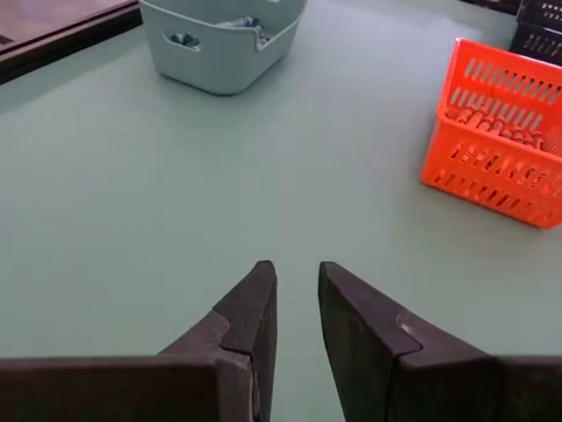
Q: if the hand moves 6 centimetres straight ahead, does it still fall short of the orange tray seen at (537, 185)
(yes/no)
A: yes
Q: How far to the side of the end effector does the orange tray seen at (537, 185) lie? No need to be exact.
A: 16 centimetres right
